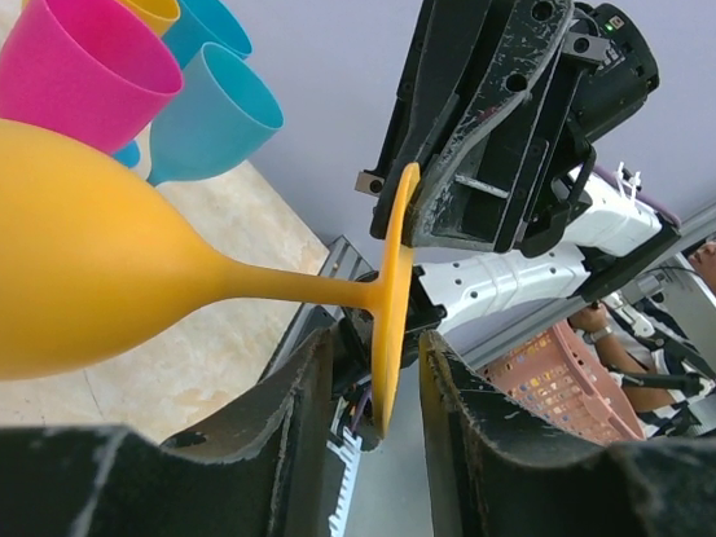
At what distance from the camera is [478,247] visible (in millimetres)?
199

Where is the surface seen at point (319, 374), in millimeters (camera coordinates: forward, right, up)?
(110, -8, -23)

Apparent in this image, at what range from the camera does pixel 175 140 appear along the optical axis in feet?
1.249

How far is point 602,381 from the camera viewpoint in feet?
3.240

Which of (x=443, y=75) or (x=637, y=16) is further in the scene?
(x=637, y=16)

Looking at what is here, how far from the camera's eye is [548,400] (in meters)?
0.815

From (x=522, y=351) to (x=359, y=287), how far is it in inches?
29.36

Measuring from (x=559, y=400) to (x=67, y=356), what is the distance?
80.9 cm

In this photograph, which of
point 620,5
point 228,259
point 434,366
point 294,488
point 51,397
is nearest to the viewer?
point 294,488

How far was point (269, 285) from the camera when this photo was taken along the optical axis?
0.143 m

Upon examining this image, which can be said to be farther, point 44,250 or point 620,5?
point 620,5

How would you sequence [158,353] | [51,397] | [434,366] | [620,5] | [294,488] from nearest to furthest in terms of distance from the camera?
[294,488], [434,366], [51,397], [158,353], [620,5]

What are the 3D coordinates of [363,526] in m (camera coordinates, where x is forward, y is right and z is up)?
(0.448, 0.005, -0.231)

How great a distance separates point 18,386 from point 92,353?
0.692ft

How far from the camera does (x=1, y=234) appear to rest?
11.7 cm

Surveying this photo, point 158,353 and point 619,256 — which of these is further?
point 619,256

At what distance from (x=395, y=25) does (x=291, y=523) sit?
68.3cm

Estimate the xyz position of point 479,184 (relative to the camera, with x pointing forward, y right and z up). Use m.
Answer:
(0.194, 0.047, 0.032)

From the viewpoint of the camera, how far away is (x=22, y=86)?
26.7 cm

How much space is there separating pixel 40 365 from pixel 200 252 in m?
0.050

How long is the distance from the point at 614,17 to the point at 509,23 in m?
0.110

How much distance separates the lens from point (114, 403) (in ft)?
1.118

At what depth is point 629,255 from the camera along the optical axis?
1.682ft
